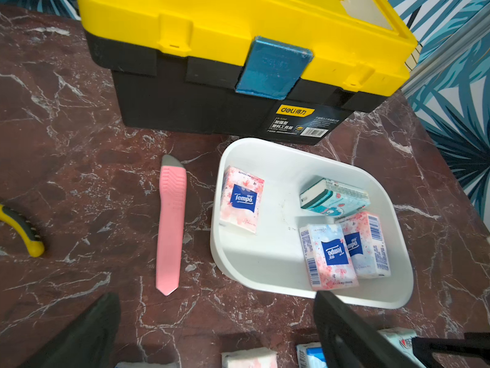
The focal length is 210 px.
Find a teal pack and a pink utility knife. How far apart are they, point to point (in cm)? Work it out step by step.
Teal pack: pixel (333, 199), depth: about 27.8 cm
Pink utility knife: pixel (171, 223), depth: about 24.4 cm
Gap across the image: about 21.3 cm
Depth gap = 27.8 - 24.4 = 3.4 cm
Total distance = sqrt(gap across the image^2 + depth gap^2) = sqrt(21.3^2 + 3.4^2) = 21.6 cm
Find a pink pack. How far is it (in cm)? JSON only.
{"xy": [242, 199], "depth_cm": 25.9}
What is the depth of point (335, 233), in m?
0.275
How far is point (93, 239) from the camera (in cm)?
22.6
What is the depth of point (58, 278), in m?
0.204
